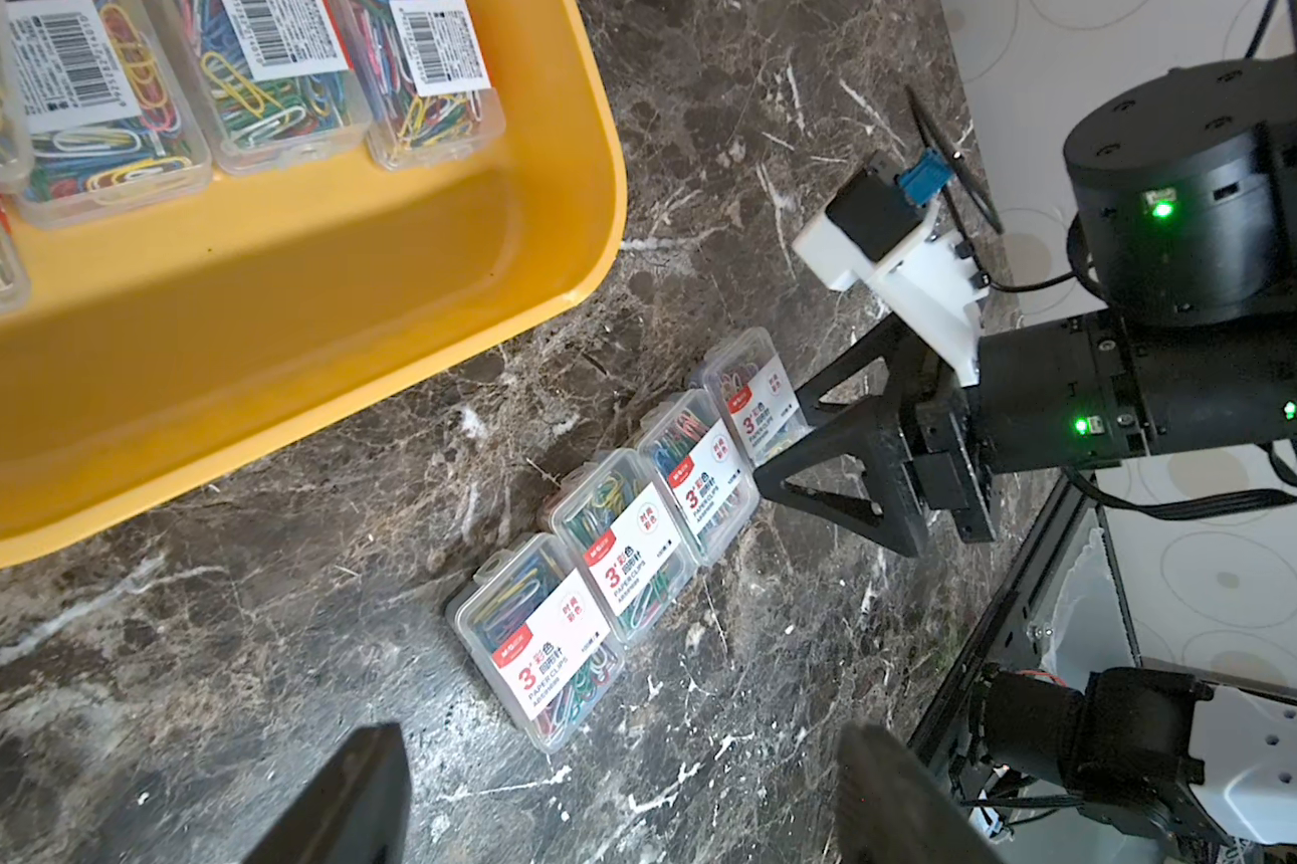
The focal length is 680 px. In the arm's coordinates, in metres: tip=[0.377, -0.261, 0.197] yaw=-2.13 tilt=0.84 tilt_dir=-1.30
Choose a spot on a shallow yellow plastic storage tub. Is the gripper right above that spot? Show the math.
Shallow yellow plastic storage tub: pixel (228, 314)
Going straight down, the gripper lands at: (306, 577)
Gap right in the image: about -0.031 m
Gap up in the image: about 0.085 m
Image right, in the arm's axes = (cos(yaw), sin(yaw)) = (cos(-2.13), sin(-2.13)) = (-0.531, -0.848)
Image up, in the arm's axes = (-sin(yaw), cos(yaw)) = (0.848, -0.531)
Move = gap right * image right + gap up * image up = -0.031 * (-0.531, -0.848) + 0.085 * (0.848, -0.531) = (0.089, -0.019) m
Goal = tip + move = (0.377, -0.261) + (0.089, -0.019) = (0.466, -0.280) m
Distance to move = sqrt(0.089^2 + (-0.019)^2) = 0.091 m
Lined up (within 0.02 m)? 0.091 >= 0.02, so no
